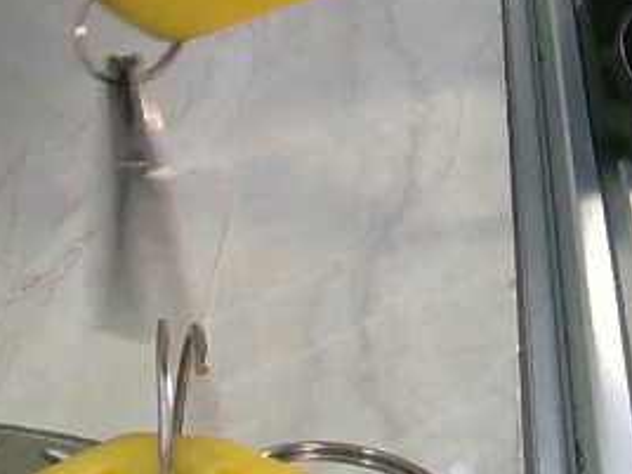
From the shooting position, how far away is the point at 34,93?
0.998 feet

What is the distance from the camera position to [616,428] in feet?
0.920

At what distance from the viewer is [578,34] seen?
1.260 ft

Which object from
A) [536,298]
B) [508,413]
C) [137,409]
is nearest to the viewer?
[137,409]

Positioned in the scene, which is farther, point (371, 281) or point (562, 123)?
point (562, 123)

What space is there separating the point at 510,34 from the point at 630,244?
10.3 centimetres

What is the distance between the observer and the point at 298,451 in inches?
9.45

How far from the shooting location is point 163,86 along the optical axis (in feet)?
1.049

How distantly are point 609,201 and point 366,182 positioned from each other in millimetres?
85

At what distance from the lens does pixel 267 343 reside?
0.269 metres

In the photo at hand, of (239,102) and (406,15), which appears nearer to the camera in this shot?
(239,102)

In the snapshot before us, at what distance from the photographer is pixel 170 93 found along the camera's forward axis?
318 millimetres

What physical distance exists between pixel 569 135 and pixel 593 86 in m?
0.027

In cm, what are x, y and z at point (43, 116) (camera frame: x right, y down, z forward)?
(-9.1, -4.0, 29.9)

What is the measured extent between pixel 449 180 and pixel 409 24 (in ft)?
0.257

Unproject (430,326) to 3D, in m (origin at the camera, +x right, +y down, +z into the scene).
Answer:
(0.033, 0.026, 0.286)

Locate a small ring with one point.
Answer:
[126,64]

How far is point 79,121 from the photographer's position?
0.302m
